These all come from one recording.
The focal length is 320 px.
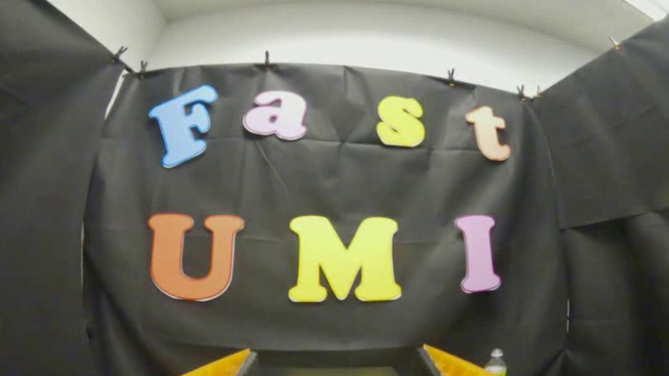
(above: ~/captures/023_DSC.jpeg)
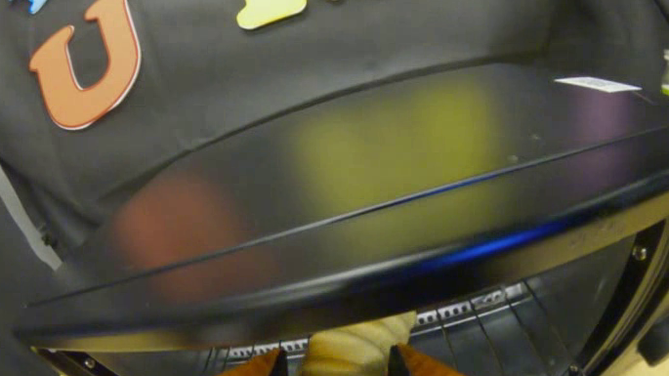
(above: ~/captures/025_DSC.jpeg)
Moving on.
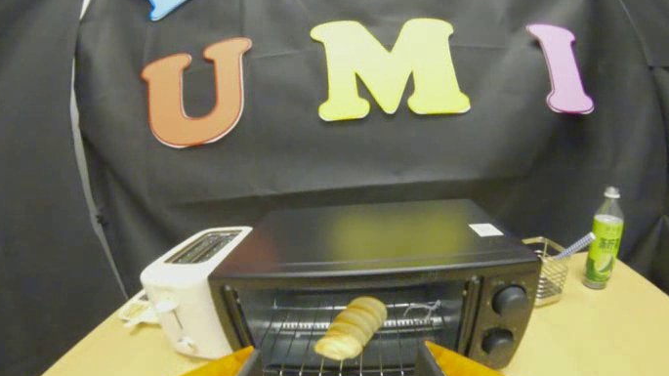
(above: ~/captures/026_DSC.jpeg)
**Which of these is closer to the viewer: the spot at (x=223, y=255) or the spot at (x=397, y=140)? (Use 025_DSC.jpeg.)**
spot at (x=223, y=255)

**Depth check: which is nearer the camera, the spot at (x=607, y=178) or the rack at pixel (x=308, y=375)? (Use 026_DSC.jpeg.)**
rack at pixel (x=308, y=375)

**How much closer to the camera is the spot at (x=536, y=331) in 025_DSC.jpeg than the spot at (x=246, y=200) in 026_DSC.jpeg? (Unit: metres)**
0.56

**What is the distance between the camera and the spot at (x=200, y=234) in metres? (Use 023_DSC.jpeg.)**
0.93

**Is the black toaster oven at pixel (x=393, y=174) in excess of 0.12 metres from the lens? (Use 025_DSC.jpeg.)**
No

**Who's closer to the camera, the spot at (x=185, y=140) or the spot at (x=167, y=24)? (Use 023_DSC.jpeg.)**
spot at (x=185, y=140)

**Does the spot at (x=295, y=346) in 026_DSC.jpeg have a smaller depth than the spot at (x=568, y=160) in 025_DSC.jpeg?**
No

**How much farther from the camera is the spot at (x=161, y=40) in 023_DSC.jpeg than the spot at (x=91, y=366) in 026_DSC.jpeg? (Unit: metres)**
1.54

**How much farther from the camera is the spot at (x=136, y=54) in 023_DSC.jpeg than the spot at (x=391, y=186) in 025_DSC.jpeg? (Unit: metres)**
1.66

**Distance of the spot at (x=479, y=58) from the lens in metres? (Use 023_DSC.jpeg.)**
1.78

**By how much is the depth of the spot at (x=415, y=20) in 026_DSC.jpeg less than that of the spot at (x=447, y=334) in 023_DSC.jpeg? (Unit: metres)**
0.19

